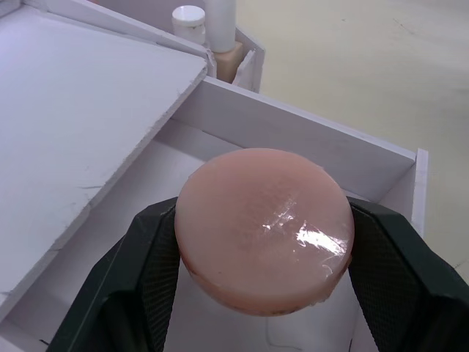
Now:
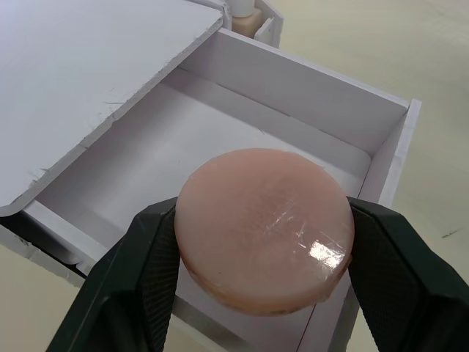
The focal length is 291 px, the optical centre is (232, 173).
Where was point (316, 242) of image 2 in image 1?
moved
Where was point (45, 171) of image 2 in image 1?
[6, 295]
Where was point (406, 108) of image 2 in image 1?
[413, 161]
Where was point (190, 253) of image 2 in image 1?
on the gripper
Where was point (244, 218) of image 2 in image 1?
moved
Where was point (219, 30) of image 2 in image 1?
[204, 79]
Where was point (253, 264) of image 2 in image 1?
moved
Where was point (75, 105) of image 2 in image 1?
[43, 193]
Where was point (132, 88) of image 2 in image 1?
[110, 165]
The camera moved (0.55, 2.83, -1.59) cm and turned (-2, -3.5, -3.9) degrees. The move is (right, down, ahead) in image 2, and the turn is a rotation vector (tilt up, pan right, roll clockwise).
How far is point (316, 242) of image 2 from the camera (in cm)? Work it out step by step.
Match in image 1: it moved, so can't triangulate
Estimated depth ~ 8.1 cm
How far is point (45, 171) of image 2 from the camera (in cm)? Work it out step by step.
Match in image 1: (6, 295)
Lens distortion: small
With the camera's turn undone = (6, 295) rotated by (2, 3.5, 3.9) degrees = (29, 264)
Parallax in y = 264 - 171 = 93 px
Pixels from centre = 264 - 173 = 91 px
Depth = (focal length * move down - pixels from centre * move ahead) / parallax = (291 * 2.83 - 91 * (-1.59)) / 93 = (823.53 - (-144.69)) / 93 = 968.22 / 93 = 10.4 cm
